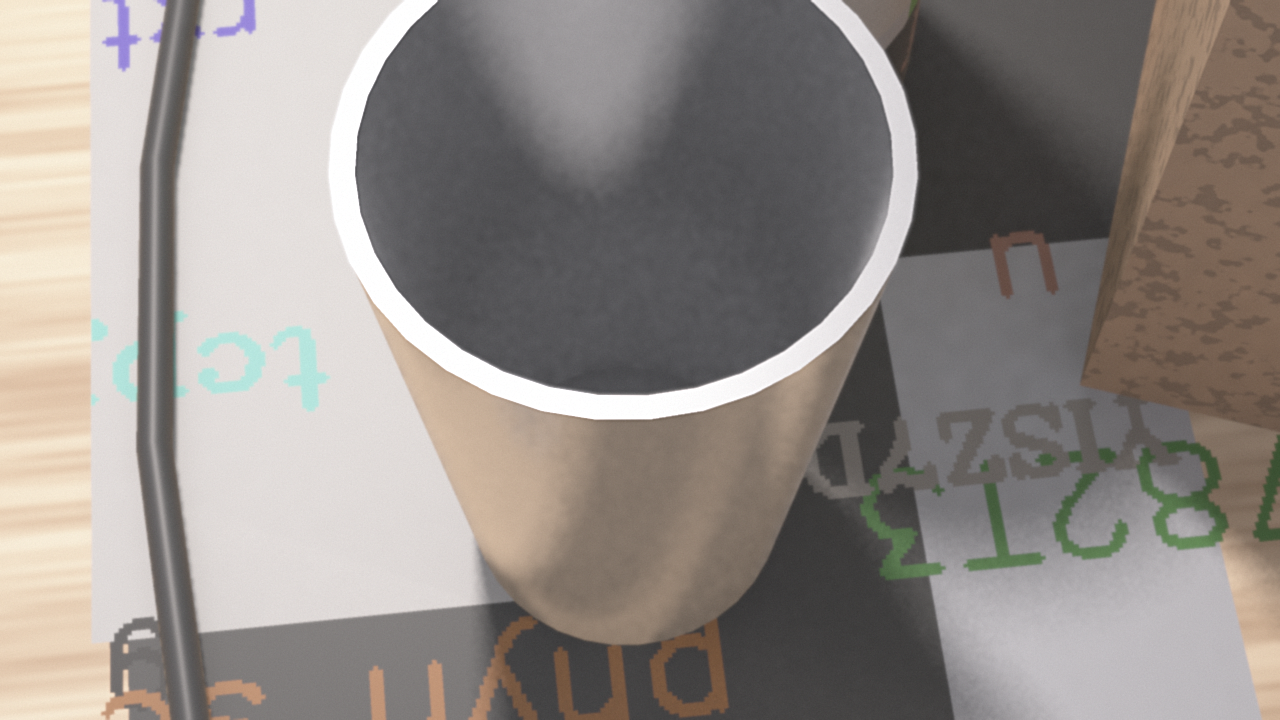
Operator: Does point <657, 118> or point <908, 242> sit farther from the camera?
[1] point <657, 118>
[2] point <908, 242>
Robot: [2] point <908, 242>
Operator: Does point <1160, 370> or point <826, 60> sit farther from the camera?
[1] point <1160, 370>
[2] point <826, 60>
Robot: [1] point <1160, 370>
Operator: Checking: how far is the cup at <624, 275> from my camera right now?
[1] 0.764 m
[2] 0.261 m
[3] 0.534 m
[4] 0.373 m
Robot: [4] 0.373 m
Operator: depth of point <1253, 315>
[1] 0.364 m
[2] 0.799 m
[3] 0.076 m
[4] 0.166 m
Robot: [1] 0.364 m
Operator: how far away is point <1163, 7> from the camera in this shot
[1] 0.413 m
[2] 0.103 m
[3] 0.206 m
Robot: [1] 0.413 m
